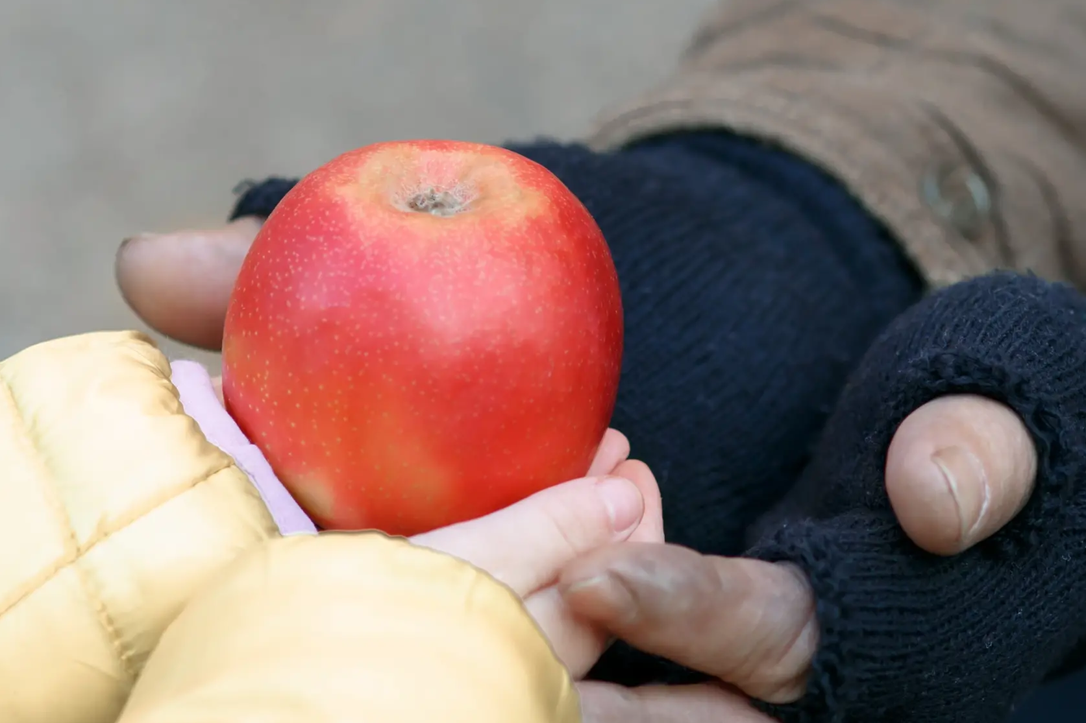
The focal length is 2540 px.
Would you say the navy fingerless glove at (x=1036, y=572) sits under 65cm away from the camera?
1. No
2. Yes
2
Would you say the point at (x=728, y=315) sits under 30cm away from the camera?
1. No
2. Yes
1
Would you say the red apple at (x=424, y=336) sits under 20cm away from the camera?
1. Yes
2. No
2
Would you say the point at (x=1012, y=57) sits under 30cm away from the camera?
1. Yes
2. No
2
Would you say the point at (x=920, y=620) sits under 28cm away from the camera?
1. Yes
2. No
2
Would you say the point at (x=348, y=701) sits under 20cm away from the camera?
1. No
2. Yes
1
